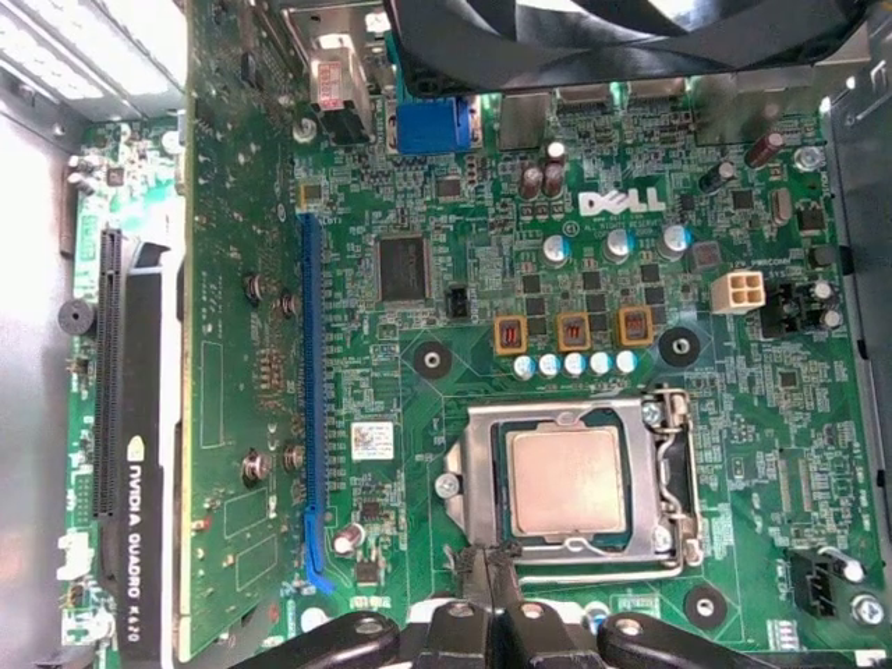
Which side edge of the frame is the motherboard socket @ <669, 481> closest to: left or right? right
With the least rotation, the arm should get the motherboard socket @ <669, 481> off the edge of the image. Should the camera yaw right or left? left
